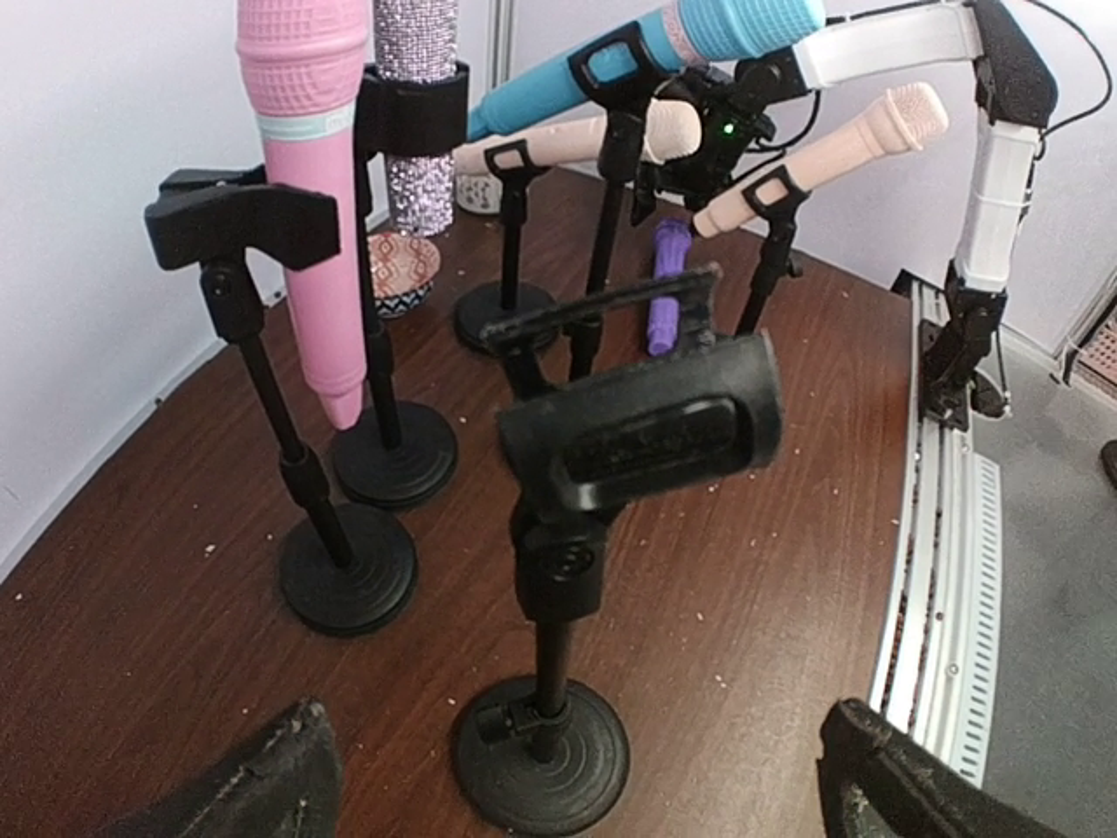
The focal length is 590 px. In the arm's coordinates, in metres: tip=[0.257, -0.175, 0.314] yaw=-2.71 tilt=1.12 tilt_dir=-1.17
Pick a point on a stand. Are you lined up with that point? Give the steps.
Stand: at (346, 563)
Going straight down, the gripper lands at: (546, 819)
Gap right in the image ≈ -0.152 m
Gap up in the image ≈ 0.165 m
Image right, in the arm's axes = (cos(yaw), sin(yaw)) = (cos(-2.71), sin(-2.71)) = (-0.908, -0.418)
Image up, in the arm's axes = (-sin(yaw), cos(yaw)) = (0.418, -0.908)
Move = gap right × image right + gap up × image up = -0.152 × (-0.908, -0.418) + 0.165 × (0.418, -0.908) = (0.207, -0.086) m
New position = tip + move = (0.257, -0.175) + (0.207, -0.086) = (0.464, -0.261) m
Length of the move = √(0.207² + (-0.086)²) = 0.224 m
Lined up (within 0.02 m)? 0.224 ≥ 0.02, so no
